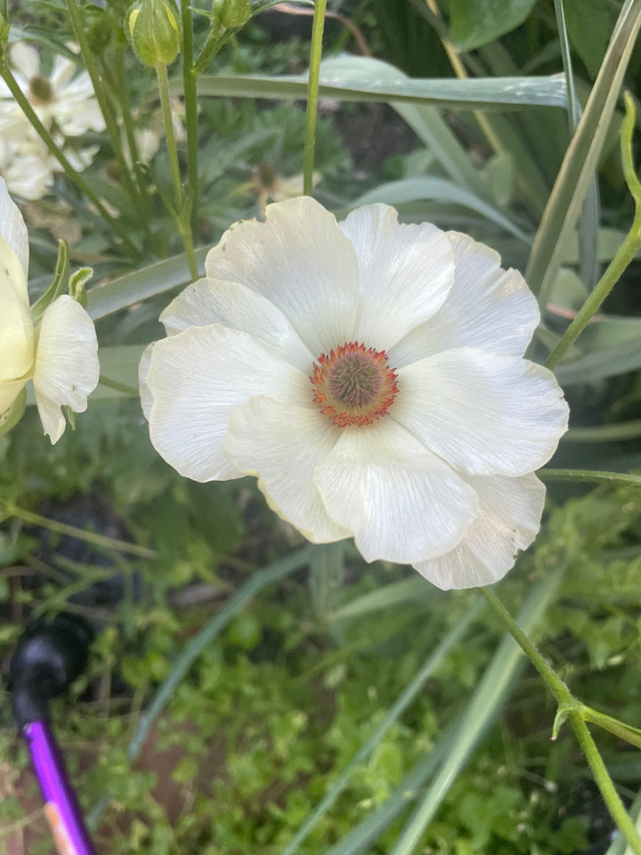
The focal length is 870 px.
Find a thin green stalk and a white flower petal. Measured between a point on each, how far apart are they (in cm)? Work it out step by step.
Thin green stalk: at (175, 171), depth: about 16.6 cm
White flower petal: at (482, 410), depth: about 15.9 cm
Gap in the image plane: about 7.3 cm
Depth gap = 16.6 - 15.9 = 0.7 cm
Total distance = sqrt(gap in the image plane^2 + depth gap^2) = sqrt(7.3^2 + 0.7^2) = 7.3 cm
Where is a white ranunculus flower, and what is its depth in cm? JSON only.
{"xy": [364, 386], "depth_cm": 17.0}
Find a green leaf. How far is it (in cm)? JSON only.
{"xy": [389, 85], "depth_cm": 21.1}
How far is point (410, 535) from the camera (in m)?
0.149
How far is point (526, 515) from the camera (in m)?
0.158
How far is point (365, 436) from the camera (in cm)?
16.7
